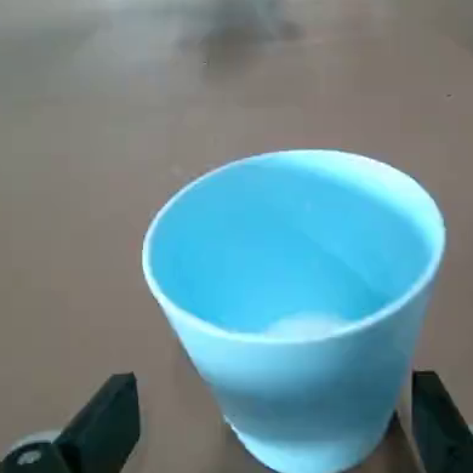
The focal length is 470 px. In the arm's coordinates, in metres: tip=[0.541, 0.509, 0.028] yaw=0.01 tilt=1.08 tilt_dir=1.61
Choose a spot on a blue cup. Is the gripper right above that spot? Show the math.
Blue cup: pixel (297, 308)
Going straight down, the gripper lands at: (285, 418)
Error right in the picture ~ 0.006 m
Error up in the picture ~ 0.030 m
Picture right, in the arm's axes = (cos(yaw), sin(yaw)) = (cos(0.01), sin(0.01)) = (1.000, 0.010)
Picture up, in the arm's axes = (-sin(yaw), cos(yaw)) = (-0.010, 1.000)
Move = error right * picture right + error up * picture up = 0.006 * (1.000, 0.010) + 0.030 * (-0.010, 1.000) = (0.006, 0.030) m
Goal = tip + move = (0.541, 0.509) + (0.006, 0.030) = (0.547, 0.539) m
Distance to move = sqrt(0.006**2 + 0.030**2) = 0.031 m
Lined up (within 0.02 m)? 0.031 >= 0.02, so no
